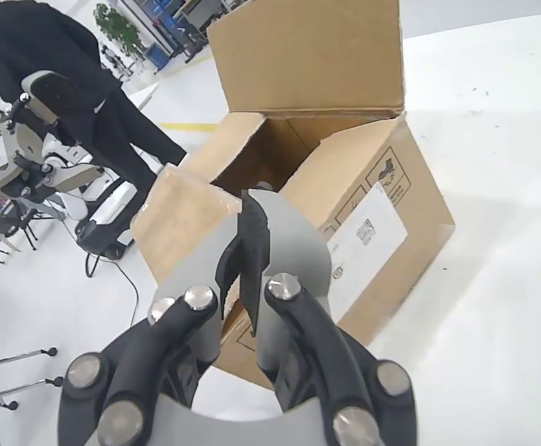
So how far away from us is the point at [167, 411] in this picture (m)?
around 0.06 m
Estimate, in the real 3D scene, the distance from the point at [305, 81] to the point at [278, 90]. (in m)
around 0.05 m
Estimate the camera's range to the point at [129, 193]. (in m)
around 2.21 m
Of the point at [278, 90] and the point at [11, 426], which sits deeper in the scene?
the point at [11, 426]
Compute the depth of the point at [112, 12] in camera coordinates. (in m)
around 5.33 m
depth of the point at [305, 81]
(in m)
around 0.30 m
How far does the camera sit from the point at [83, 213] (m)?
around 2.21 m
